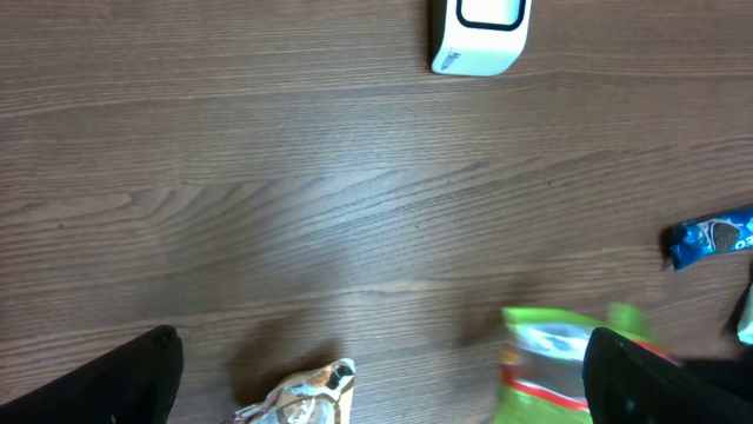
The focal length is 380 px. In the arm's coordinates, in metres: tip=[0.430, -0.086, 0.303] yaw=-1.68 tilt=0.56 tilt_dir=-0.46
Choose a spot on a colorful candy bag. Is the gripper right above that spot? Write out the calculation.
Colorful candy bag: at (310, 399)
Where the gripper would land: (314, 264)
Gap right in the image ≈ -0.005 m
Gap up in the image ≈ -0.118 m
Image right, in the arm's axes = (cos(yaw), sin(yaw)) = (cos(-1.68), sin(-1.68)) = (-0.109, -0.994)
Image up, in the arm's axes = (-sin(yaw), cos(yaw)) = (0.994, -0.109)
Move = gap right * image right + gap up * image up = -0.005 * (-0.109, -0.994) + (-0.118) * (0.994, -0.109) = (-0.117, 0.018) m
Target = tip + move = (0.430, -0.086) + (-0.117, 0.018) = (0.313, -0.068) m
Distance to move = sqrt((-0.117)^2 + 0.018^2) = 0.118 m
Lined up (within 0.02 m)? 0.118 >= 0.02, so no
